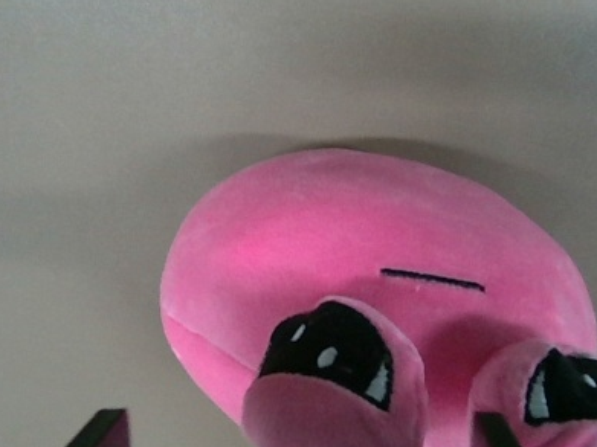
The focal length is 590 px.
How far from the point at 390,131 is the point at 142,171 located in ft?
0.417

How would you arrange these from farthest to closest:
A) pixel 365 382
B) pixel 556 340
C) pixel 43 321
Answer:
pixel 43 321, pixel 556 340, pixel 365 382

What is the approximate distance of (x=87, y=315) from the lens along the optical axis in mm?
337

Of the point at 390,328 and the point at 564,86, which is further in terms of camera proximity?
the point at 564,86

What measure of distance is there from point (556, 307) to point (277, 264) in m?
0.096

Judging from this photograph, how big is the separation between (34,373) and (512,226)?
0.928 ft

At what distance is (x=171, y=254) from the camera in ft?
0.795

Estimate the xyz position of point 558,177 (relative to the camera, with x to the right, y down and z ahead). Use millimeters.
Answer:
(136, -24, 300)

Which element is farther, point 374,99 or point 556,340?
point 374,99

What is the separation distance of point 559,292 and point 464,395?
0.171 feet

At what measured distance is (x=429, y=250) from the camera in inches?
7.72

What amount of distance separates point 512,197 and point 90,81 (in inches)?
8.67

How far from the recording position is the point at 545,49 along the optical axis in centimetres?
27.8

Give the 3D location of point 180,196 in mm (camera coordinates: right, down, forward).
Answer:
(-60, -14, 311)

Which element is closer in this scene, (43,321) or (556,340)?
(556,340)

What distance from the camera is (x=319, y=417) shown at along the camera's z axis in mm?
141

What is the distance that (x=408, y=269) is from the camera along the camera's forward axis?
0.637 feet

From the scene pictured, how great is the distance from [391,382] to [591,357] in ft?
0.211

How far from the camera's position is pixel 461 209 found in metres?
0.212

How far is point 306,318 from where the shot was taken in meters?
0.171

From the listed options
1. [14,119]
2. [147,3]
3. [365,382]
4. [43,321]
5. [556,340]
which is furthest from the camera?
[43,321]

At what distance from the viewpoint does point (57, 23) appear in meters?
0.283

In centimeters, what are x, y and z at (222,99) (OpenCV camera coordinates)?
(-3.7, -6.0, 29.3)
